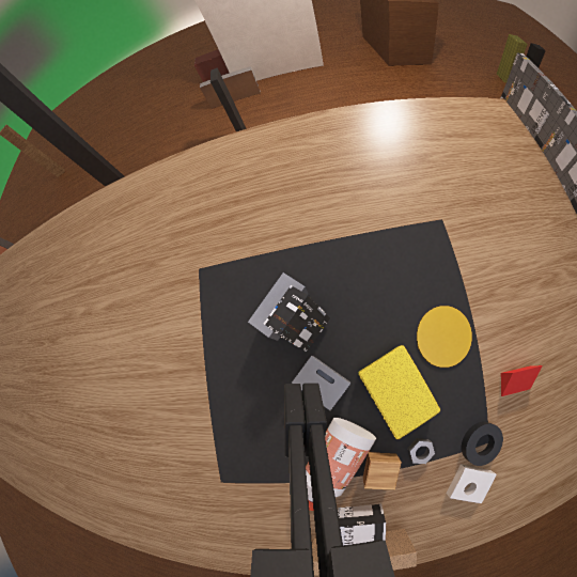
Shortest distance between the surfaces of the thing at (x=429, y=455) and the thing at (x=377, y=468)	1.7 cm
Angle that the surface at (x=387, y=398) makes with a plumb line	90°
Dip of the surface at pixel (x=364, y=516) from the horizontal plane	90°
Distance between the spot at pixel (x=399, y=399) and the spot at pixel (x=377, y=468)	9.3 cm
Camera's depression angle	71°
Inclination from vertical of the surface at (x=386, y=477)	90°
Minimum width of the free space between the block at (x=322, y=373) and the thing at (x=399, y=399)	1.5 cm
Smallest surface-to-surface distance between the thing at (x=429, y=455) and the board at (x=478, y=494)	5.8 cm
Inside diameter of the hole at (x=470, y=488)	2.1 cm
